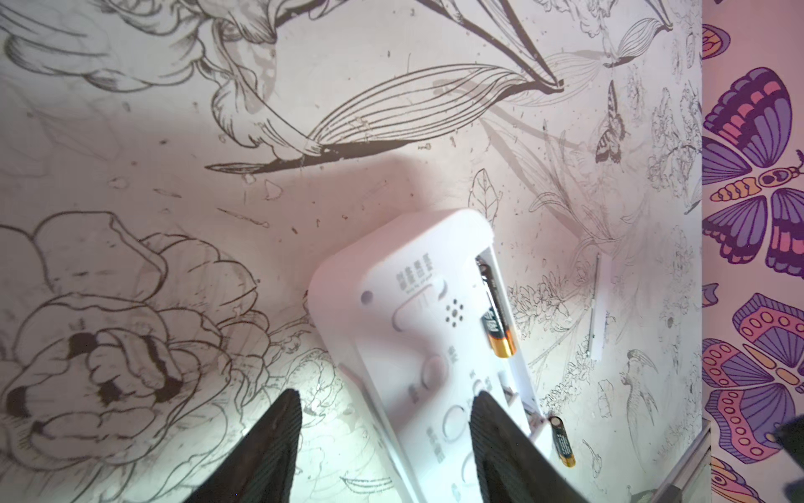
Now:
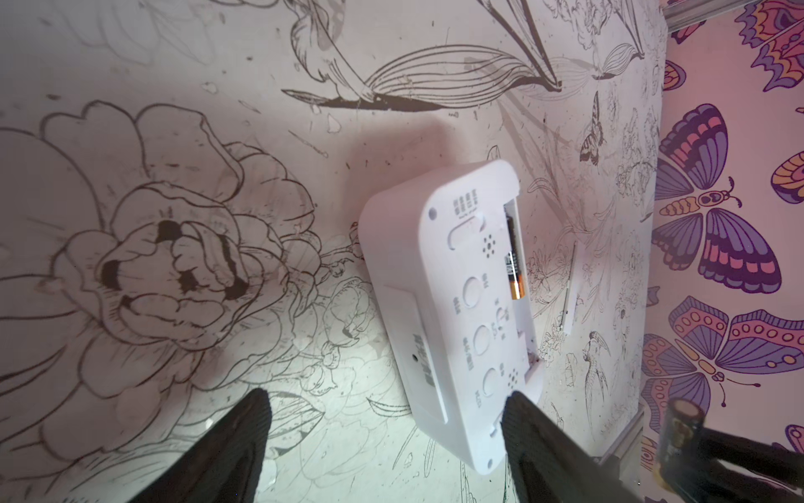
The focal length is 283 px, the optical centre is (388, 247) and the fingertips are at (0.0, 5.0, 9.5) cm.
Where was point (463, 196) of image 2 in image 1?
[411, 265]
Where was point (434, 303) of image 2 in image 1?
[381, 398]
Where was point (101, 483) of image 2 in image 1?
out of view
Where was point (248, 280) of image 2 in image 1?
[181, 377]
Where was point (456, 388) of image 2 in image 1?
[422, 488]
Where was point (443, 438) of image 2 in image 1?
out of view
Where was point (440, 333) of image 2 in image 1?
[393, 431]
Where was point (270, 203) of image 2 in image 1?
[202, 290]
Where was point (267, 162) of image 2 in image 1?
[194, 247]
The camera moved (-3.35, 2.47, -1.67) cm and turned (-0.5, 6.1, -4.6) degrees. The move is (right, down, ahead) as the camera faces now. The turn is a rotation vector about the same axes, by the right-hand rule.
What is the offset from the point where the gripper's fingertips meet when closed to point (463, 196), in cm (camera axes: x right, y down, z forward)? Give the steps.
In image 1: (411, 265)
Lens distortion: small
Corrected for the turn = (411, 265) rotated by (0.5, -6.1, 4.6) degrees = (379, 263)
Disparity in x = 379 − 463 = -84 px
Pixels from centre = 379 − 388 = -9 px
Depth = (focal length × move right − pixels from centre × move ahead) ÷ disparity = (283 × (-3.35) − (-9) × (-1.67)) ÷ (-84) = (-948.05 − 15.03) ÷ (-84) = -963.08 ÷ (-84) = 11.5 cm
Right of the camera ≈ 3.1 cm
Down from the camera ≈ -1.9 cm
From the fingertips = (right, down, depth) − fingertips = (3.1, -1.9, 11.5) − (0.0, 5.0, 9.5) = (3.1, -6.9, 2.0) cm
If I closed now, would that point be between the fingertips? no
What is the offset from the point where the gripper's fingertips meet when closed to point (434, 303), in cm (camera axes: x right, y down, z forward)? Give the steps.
In image 1: (381, 398)
Lens distortion: small
Corrected for the turn = (381, 398) rotated by (0.5, -6.1, 4.6) degrees = (339, 394)
Disparity in x = 339 − 434 = -95 px
Pixels from centre = 339 − 388 = -49 px
Depth = (focal length × move right − pixels from centre × move ahead) ÷ disparity = (283 × (-3.35) − (-49) × (-1.67)) ÷ (-95) = (-948.05 − 81.83) ÷ (-95) = -1029.88 ÷ (-95) = 10.8 cm
Right of the camera = (x − centre x) × depth ÷ focal length = (434 − 388) × 10.8 ÷ 283 = 1.8 cm
Down from the camera = (y − centre y) × depth ÷ focal length = (303 − 247) × 10.8 ÷ 283 = 2.1 cm
From the fingertips = (right, down, depth) − fingertips = (1.8, 2.1, 10.8) − (0.0, 5.0, 9.5) = (1.8, -2.9, 1.3) cm
If I closed now, would that point be between the fingertips? no
